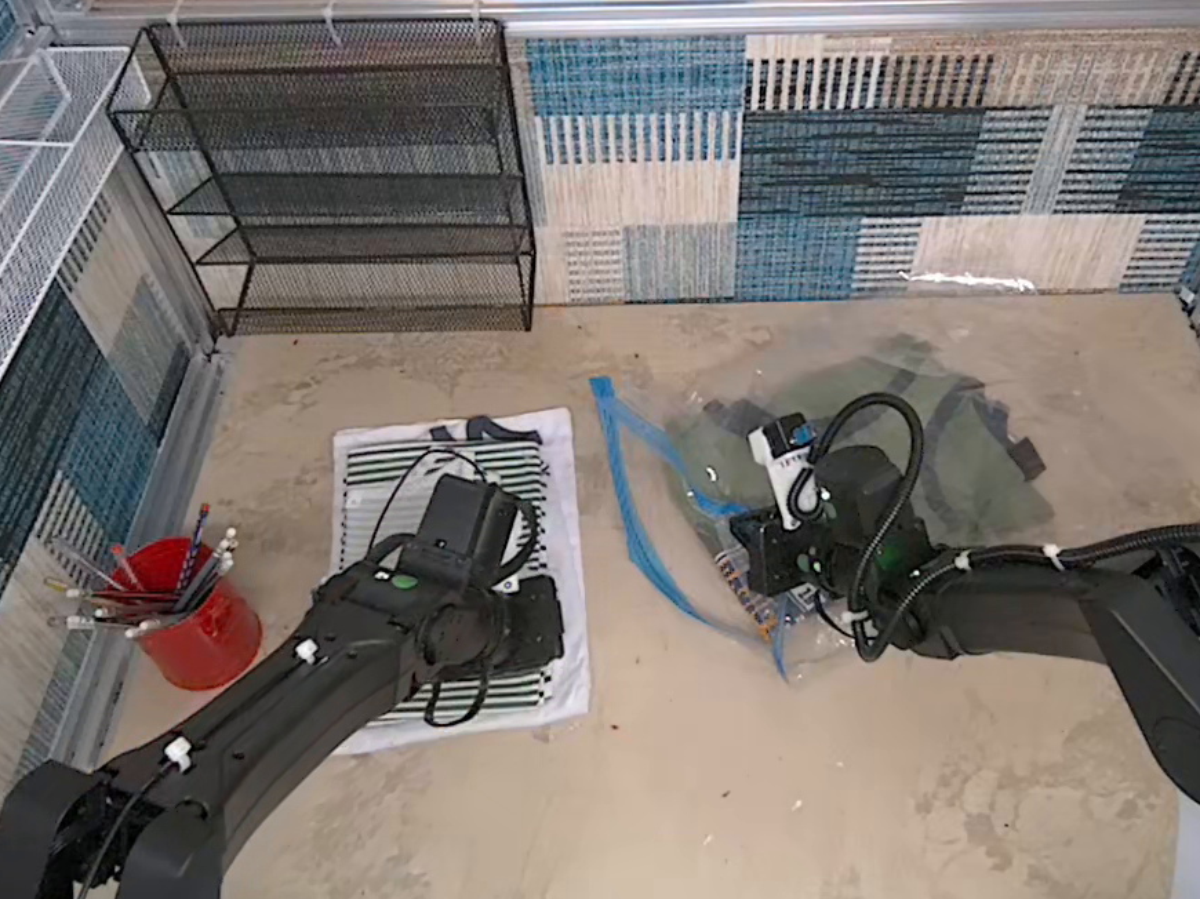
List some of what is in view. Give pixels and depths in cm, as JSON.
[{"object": "black mesh shelf rack", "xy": [309, 175], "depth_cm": 112.2}, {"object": "pens in red cup", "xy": [133, 605], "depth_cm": 88.5}]
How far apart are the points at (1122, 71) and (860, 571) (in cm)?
61.5
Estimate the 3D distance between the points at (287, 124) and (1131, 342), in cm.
95.6
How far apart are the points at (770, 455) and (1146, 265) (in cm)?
62.4
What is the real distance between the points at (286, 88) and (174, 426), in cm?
41.7
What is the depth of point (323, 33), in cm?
94.1
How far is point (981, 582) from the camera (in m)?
0.684
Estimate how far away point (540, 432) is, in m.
1.105
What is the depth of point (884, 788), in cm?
87.6
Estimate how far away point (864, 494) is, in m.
0.763
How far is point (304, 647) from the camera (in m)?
0.556
